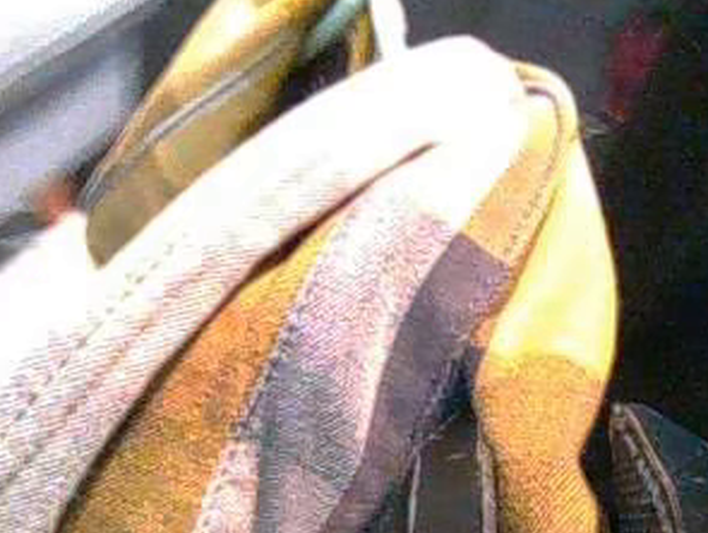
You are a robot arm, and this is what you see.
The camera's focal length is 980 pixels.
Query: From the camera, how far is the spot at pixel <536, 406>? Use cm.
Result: 9.5 centimetres
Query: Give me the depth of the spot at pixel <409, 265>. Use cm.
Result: 9.8 centimetres
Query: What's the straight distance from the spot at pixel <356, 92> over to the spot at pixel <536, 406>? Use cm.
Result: 3.9 centimetres
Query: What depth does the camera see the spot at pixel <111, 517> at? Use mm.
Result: 98 millimetres
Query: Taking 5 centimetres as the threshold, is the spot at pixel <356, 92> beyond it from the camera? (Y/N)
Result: Y
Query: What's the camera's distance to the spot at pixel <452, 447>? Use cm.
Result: 9.2 centimetres
